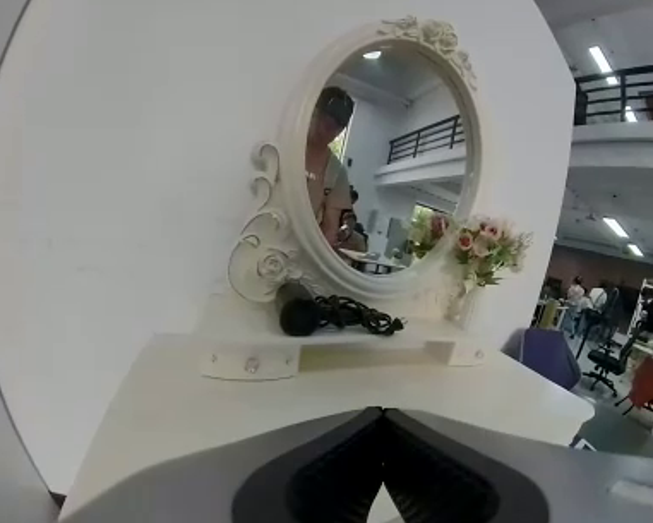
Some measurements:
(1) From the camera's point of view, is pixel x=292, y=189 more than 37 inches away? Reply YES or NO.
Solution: NO.
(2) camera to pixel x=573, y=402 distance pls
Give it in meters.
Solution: 0.407
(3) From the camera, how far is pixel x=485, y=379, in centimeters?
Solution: 51.9
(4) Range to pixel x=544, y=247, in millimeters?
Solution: 862
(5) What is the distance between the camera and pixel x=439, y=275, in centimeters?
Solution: 63.5
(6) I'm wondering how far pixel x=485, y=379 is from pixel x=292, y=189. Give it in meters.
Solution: 0.625
